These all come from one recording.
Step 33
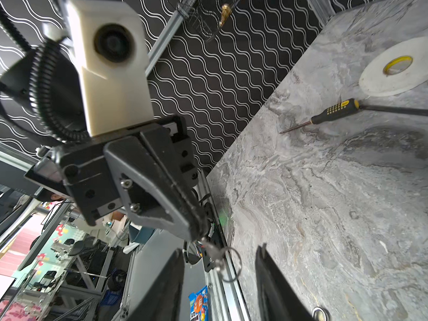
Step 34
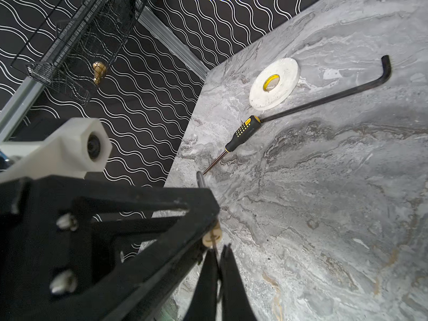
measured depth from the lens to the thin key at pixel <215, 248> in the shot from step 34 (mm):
92
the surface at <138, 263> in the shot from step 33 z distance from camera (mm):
831
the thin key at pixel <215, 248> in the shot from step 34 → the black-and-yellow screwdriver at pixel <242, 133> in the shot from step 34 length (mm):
298
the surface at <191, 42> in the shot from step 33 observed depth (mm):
591
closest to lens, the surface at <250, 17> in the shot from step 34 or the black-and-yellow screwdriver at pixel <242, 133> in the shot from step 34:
black-and-yellow screwdriver at pixel <242, 133> in the shot from step 34
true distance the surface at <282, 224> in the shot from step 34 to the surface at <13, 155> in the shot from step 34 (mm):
280
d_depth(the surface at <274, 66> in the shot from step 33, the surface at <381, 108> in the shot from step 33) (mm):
367
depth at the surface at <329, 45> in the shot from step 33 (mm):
529
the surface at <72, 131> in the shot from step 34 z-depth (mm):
125
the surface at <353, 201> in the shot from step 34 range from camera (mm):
207
